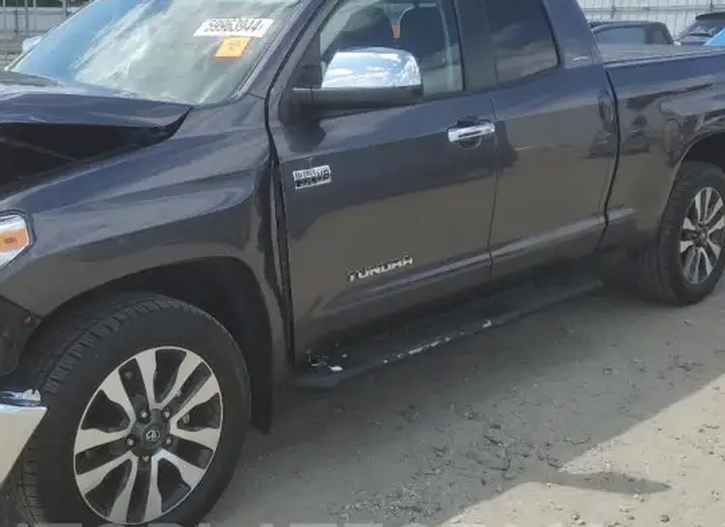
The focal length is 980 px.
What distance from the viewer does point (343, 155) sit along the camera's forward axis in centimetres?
355

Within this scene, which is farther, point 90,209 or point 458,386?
point 458,386

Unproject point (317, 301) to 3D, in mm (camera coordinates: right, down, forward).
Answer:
(-165, 138, 3559)

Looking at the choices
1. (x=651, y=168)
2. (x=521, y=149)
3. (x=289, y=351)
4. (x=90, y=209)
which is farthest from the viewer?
(x=651, y=168)

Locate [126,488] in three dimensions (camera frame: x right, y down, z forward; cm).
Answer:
(-73, 70, 301)

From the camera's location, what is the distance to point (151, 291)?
3208 mm

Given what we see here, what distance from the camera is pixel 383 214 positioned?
3.72 meters

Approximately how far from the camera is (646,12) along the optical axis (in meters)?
35.7

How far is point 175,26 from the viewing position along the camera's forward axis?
3844 millimetres

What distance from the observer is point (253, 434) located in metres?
4.04

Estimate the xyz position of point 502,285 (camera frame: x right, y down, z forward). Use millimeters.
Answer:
(633, 98, 4534)

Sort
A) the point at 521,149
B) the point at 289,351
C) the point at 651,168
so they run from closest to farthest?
the point at 289,351
the point at 521,149
the point at 651,168

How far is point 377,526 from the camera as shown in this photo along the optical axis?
334 centimetres

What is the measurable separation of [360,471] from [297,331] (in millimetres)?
615

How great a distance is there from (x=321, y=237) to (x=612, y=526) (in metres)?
1.39

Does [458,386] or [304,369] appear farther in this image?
[458,386]

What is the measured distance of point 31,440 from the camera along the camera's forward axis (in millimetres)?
2734

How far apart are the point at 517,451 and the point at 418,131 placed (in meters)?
1.32

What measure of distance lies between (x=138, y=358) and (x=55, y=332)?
26cm

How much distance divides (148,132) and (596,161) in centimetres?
253

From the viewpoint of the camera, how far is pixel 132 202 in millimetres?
2917

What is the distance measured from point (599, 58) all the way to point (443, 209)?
1.51 m

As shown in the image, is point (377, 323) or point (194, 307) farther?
point (377, 323)
